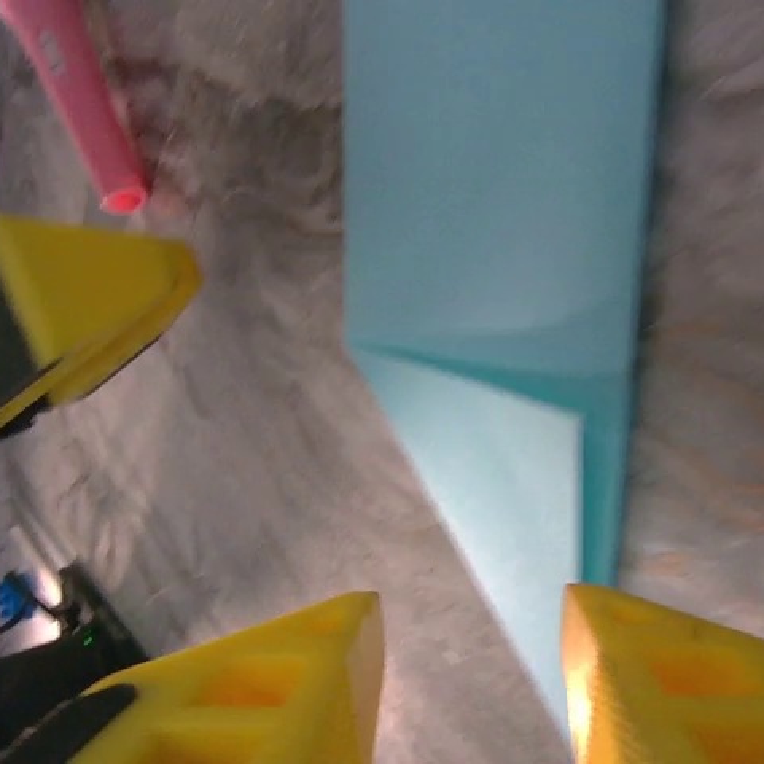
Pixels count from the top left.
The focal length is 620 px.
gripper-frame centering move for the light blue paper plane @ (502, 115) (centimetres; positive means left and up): (-0.8, 6.6)
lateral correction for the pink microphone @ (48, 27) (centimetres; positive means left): 21.6
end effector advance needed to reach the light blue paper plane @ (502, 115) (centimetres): 10.5
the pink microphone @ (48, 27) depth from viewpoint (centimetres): 31.9
